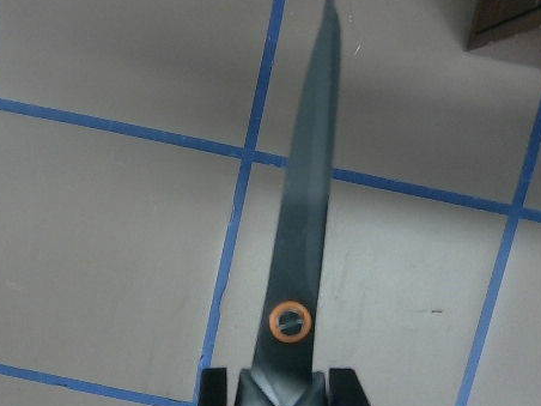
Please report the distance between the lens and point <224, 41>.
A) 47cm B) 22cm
A)
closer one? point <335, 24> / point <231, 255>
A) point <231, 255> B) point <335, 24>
B)
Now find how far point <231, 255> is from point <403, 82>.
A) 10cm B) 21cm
B)
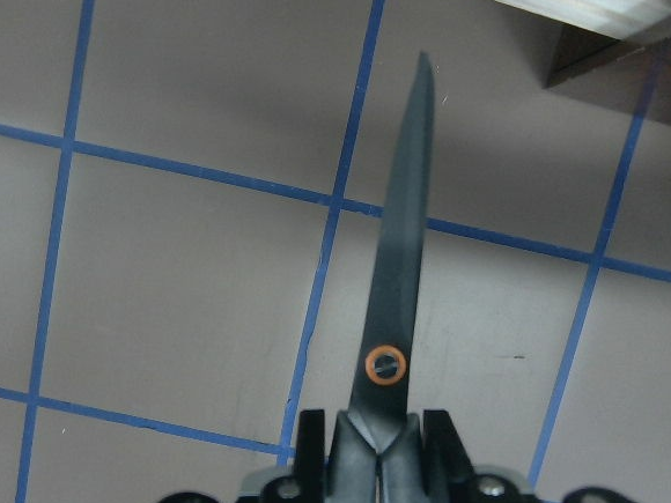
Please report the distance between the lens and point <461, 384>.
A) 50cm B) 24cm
A)
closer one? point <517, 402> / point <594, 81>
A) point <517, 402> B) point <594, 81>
B)
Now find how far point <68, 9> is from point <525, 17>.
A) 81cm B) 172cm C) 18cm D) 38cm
D)
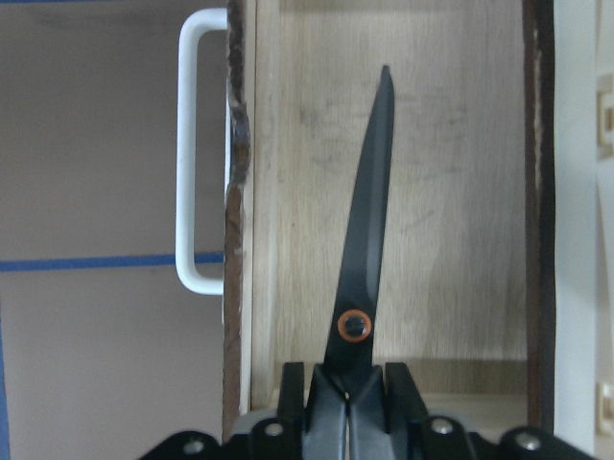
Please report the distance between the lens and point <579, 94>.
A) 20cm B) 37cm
A)
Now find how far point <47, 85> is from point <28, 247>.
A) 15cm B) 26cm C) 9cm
A)
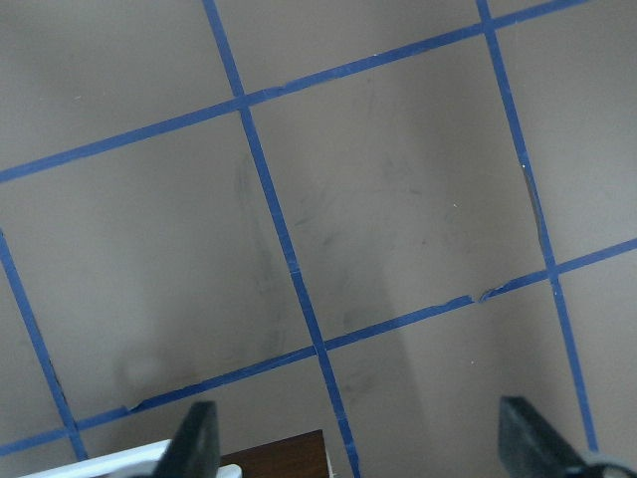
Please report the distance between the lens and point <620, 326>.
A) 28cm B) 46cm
B)
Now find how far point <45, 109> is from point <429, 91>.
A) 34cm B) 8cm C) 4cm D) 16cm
A)
